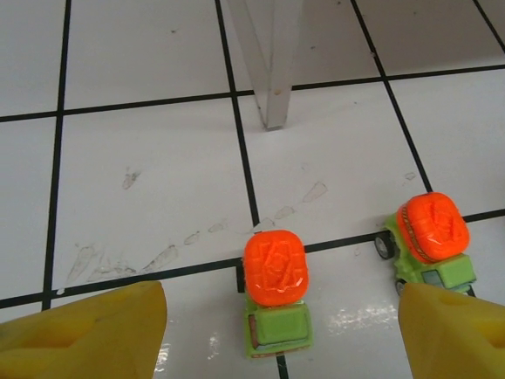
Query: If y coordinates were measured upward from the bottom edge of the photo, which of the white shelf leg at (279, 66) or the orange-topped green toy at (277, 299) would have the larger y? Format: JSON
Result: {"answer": "the white shelf leg"}
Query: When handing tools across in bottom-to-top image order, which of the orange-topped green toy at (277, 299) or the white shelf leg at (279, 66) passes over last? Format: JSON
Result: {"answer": "the white shelf leg"}
